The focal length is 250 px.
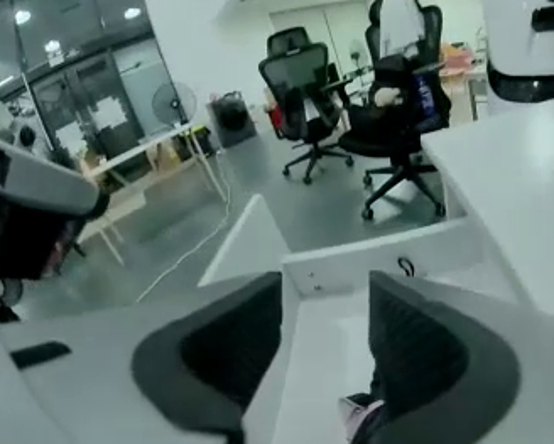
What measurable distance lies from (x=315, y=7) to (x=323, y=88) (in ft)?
16.150

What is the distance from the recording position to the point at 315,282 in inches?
15.84

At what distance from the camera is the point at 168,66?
399.0 centimetres

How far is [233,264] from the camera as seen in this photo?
290 mm

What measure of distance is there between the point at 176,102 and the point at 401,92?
168.07 inches

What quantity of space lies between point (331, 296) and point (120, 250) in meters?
2.715

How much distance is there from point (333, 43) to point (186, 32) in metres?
3.134

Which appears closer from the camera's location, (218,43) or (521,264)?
(521,264)

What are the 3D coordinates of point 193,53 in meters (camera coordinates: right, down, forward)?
(-1.693, -3.010, 4.038)

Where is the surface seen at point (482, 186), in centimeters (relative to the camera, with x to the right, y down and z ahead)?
(15.2, -1.9, 15.3)

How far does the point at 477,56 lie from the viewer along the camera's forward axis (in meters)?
3.521

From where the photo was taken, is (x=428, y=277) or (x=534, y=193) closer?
(x=534, y=193)

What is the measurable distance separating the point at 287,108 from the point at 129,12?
4352mm

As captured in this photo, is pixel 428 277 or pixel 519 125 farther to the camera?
pixel 428 277

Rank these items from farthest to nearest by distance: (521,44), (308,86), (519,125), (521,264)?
1. (308,86)
2. (521,44)
3. (519,125)
4. (521,264)

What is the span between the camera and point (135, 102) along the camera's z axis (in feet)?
13.637

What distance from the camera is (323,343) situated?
35.0 centimetres

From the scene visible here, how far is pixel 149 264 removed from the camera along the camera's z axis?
6.917 ft

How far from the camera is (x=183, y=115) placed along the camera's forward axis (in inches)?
170.07

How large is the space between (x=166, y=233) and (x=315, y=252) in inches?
92.77

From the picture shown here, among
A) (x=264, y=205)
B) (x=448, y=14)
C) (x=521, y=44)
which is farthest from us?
(x=448, y=14)

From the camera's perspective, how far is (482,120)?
0.224 meters

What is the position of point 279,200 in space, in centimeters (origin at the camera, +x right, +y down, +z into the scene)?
(1.7, -17.2, 205.7)
